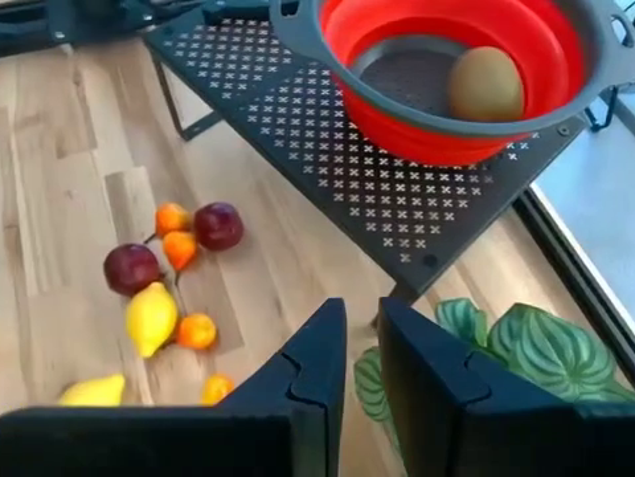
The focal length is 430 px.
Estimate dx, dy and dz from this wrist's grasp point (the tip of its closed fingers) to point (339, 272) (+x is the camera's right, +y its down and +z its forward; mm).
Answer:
(9, 15, 319)

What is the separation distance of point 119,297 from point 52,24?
0.37 meters

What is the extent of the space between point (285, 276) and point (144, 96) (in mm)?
290

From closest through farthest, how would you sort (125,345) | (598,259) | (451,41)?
(451,41)
(125,345)
(598,259)

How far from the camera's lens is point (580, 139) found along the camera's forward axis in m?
1.62

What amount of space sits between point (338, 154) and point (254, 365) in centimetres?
20.0

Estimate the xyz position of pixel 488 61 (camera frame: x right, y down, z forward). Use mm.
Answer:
(123, -127, 302)

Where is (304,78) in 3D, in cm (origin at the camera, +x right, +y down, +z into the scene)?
(-1.0, -13.4, 35.8)

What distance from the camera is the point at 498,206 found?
31.0 centimetres

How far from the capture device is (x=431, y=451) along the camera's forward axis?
69 mm

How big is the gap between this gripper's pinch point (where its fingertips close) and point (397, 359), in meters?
0.02

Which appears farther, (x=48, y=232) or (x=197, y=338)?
(x=48, y=232)

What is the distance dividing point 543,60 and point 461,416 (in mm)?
335

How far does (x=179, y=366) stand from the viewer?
0.38 meters

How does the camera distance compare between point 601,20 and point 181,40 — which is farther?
point 181,40

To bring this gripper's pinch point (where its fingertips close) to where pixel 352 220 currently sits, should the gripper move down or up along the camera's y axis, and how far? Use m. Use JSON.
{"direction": "up", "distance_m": 0.031}

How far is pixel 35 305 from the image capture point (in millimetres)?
401

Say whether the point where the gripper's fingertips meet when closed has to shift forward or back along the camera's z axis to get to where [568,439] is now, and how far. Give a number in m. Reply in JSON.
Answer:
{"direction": "back", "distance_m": 0.073}

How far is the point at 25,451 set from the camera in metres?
0.04

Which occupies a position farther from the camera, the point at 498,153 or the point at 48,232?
the point at 48,232

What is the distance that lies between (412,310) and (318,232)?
1.154 ft

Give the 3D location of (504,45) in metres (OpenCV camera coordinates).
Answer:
(0.151, -0.155, 0.339)

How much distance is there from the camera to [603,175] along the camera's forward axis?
1.55 meters

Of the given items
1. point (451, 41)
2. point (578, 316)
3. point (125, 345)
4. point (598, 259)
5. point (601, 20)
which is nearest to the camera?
point (601, 20)

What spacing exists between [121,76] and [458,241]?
463 mm

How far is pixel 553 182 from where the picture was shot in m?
1.52

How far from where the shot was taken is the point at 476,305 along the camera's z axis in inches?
16.42
